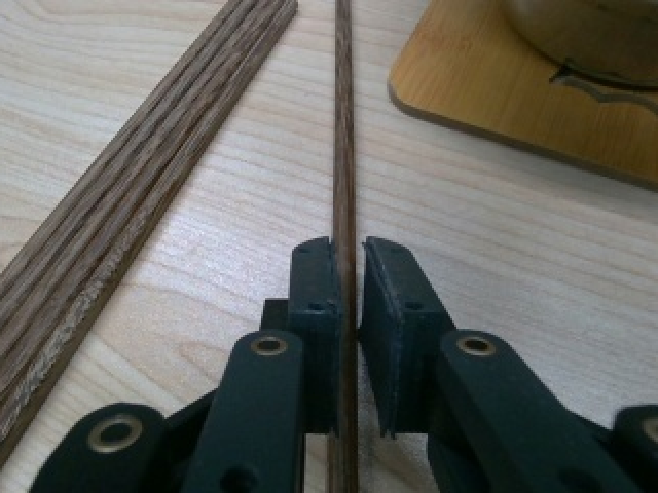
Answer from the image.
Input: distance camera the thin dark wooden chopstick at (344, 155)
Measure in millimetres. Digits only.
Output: 134
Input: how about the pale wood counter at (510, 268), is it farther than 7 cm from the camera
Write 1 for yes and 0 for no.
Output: 1
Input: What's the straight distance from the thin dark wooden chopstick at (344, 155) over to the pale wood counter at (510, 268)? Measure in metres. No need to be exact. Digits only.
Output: 0.06
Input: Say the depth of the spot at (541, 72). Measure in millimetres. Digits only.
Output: 139
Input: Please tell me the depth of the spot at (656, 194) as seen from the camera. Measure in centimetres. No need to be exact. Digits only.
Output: 12
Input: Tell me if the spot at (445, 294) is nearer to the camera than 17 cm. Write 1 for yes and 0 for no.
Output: 1
